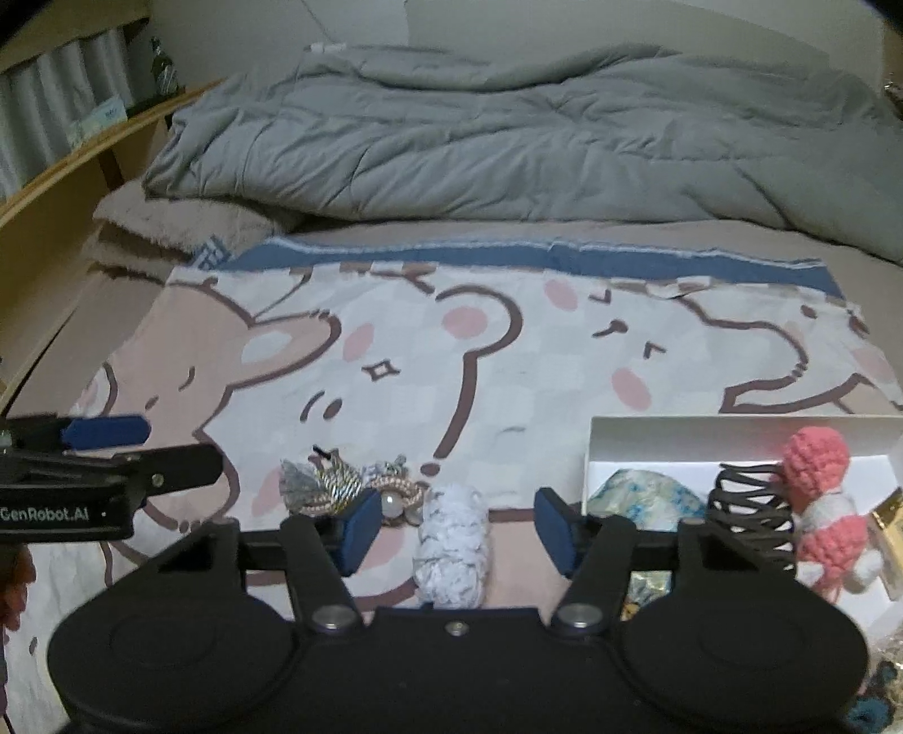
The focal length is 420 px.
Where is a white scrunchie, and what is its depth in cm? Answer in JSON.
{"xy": [452, 556], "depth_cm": 21.6}
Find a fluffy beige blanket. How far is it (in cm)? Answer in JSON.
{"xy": [170, 232], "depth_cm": 53.7}
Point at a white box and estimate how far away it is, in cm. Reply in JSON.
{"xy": [734, 435], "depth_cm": 24.2}
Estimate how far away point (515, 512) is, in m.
0.267
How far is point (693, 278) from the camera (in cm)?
41.0
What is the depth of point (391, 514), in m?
0.268
